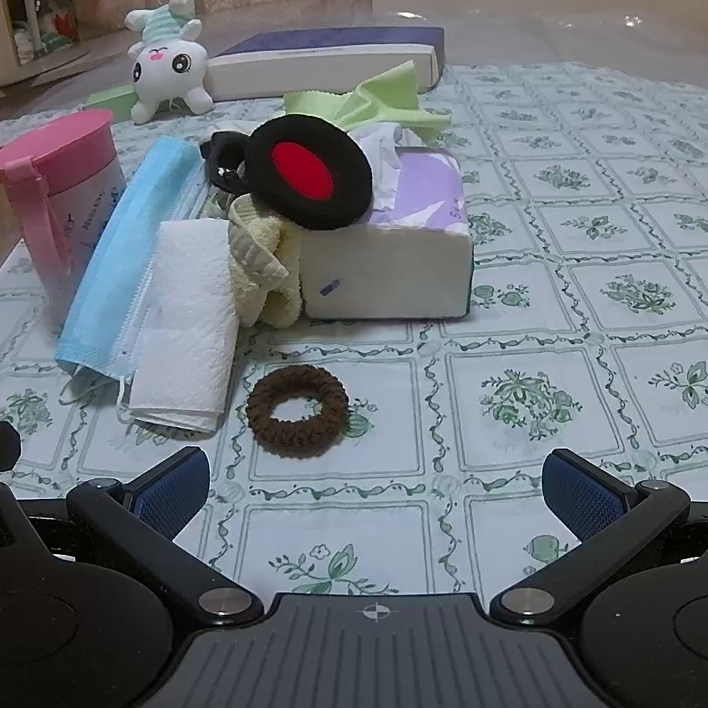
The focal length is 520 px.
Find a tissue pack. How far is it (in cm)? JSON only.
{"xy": [398, 252], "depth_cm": 27.9}
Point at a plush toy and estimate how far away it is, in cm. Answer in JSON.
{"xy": [167, 59], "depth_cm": 61.3}
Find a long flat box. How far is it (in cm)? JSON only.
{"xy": [329, 59], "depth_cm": 64.8}
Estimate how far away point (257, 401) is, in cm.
25.3
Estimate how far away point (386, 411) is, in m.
0.26
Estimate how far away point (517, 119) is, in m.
0.57
